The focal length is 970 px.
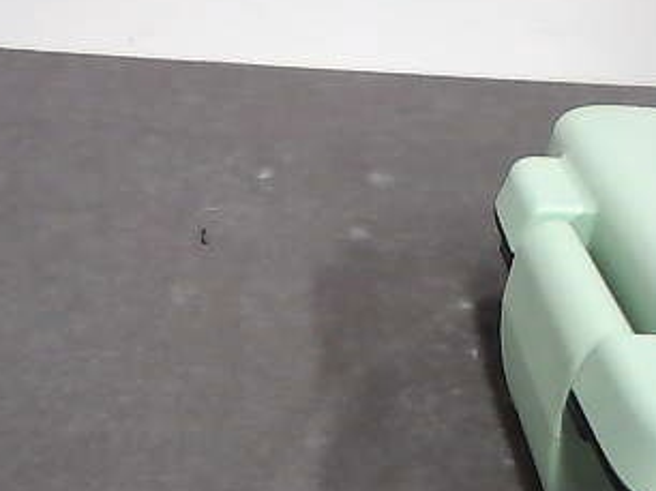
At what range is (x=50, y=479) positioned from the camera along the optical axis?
30.6 cm

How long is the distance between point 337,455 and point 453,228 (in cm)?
19.4

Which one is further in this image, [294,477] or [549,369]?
[294,477]

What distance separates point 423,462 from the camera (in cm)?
32.8

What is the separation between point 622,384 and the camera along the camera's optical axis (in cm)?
24.5

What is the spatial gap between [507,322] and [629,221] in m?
0.060

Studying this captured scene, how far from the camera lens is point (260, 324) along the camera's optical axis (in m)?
0.399

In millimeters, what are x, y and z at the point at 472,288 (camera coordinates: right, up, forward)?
(66, -20, 440)

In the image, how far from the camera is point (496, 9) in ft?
2.328

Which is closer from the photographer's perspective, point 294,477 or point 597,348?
point 597,348

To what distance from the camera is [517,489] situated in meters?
0.319

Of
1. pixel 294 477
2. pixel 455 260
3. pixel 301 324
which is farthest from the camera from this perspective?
pixel 455 260

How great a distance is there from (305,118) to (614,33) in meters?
0.252

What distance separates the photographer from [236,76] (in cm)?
69.2

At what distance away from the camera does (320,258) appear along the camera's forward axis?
0.456 meters

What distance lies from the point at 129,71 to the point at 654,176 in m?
0.442

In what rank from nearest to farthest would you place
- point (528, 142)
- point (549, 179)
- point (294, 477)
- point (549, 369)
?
point (549, 369)
point (294, 477)
point (549, 179)
point (528, 142)

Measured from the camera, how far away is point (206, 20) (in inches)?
27.65

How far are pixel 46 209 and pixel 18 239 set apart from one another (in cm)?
3.4

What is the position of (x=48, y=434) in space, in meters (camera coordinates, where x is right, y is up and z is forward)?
(-0.095, -0.064, 0.325)

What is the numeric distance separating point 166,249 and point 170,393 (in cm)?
11.3

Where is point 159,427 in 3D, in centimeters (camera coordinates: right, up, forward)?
(-5.9, -6.3, 33.4)
